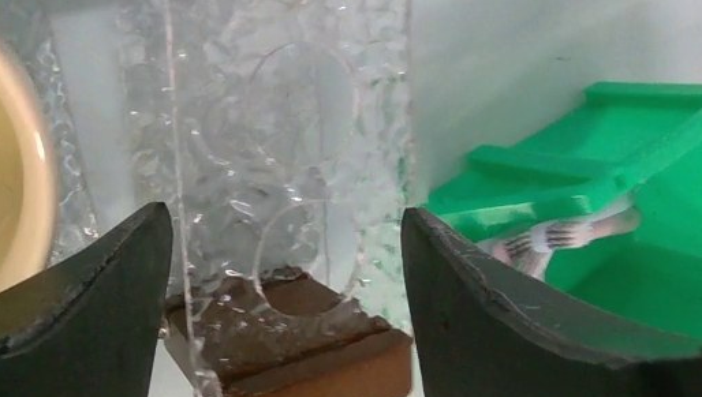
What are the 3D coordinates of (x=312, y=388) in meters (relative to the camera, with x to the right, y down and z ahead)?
(-0.011, 0.051, 0.164)

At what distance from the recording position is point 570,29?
322mm

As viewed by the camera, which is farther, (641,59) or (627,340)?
(641,59)

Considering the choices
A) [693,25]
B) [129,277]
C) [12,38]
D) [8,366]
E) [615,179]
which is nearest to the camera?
[8,366]

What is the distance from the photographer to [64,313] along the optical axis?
8.0cm

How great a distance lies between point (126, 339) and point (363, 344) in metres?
0.088

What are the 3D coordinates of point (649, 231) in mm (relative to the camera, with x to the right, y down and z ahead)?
(177, 19, 371)

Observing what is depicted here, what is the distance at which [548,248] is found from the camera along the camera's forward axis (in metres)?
0.218

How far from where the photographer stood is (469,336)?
9.3 cm

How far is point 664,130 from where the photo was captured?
274 millimetres

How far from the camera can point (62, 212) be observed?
0.190 metres

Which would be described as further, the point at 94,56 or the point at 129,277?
the point at 94,56

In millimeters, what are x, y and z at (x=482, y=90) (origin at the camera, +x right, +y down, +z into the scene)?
(64, -54, 293)

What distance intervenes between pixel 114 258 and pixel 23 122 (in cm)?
3.1

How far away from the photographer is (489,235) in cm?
23.6

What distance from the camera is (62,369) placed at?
7.6cm

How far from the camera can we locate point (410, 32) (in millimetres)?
261

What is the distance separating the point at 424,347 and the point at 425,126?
0.545 feet

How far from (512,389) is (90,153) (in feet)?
0.539

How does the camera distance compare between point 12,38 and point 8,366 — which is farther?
point 12,38

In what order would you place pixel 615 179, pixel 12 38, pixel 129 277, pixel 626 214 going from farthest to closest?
pixel 626 214 → pixel 615 179 → pixel 12 38 → pixel 129 277

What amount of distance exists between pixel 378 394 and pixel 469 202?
95mm

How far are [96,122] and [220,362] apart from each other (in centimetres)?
9.2
